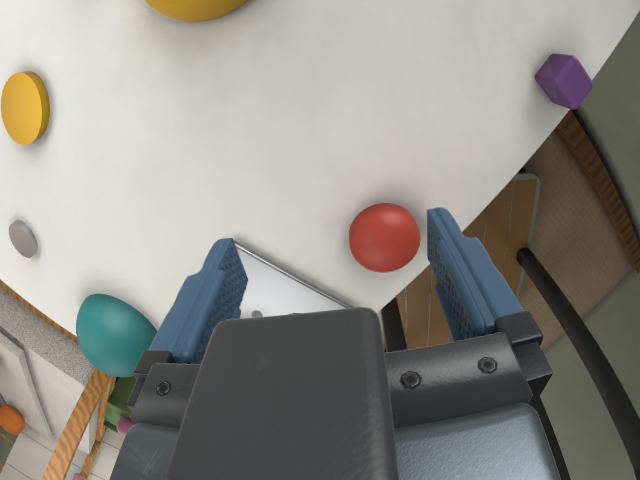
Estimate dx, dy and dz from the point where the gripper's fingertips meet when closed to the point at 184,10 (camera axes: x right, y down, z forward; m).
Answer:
(-0.081, -0.131, -0.023)

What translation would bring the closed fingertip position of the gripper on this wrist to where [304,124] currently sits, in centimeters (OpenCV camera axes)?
(-1.5, -7.6, 3.5)

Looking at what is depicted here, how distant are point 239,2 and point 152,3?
0.051 metres

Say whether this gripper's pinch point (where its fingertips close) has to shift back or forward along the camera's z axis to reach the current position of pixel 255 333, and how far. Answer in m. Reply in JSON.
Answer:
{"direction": "back", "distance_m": 0.104}

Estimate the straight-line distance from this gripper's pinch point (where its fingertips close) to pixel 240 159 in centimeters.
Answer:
9.5

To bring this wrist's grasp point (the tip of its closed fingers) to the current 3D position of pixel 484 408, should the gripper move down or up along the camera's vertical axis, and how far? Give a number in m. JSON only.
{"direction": "down", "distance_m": 0.030}

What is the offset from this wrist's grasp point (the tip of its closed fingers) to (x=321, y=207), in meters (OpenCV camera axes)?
(-0.005, -0.026, 0.065)

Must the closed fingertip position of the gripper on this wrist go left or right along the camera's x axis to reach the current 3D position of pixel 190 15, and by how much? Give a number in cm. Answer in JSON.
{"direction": "left", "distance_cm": 8.0}

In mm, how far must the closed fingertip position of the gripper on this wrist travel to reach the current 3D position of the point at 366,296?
121

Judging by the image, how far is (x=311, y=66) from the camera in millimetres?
173

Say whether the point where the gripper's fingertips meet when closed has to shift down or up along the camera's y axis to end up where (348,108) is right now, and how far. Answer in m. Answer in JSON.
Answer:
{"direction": "up", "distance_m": 0.084}

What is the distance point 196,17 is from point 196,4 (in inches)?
0.57

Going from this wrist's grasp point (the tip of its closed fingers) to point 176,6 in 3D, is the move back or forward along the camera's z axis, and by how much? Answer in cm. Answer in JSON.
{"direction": "back", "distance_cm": 2.7}

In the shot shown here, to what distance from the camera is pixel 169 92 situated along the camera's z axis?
7.12 inches

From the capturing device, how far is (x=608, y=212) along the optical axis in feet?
3.165

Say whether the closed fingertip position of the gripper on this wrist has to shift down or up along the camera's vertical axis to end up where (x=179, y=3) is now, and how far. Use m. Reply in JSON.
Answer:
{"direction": "up", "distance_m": 0.131}

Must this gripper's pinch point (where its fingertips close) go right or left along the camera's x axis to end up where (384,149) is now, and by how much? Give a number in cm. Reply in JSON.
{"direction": "right", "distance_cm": 3.6}

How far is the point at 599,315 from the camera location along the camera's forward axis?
124.9 centimetres

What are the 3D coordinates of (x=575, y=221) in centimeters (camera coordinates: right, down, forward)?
(106.5, -7.7, 104.4)
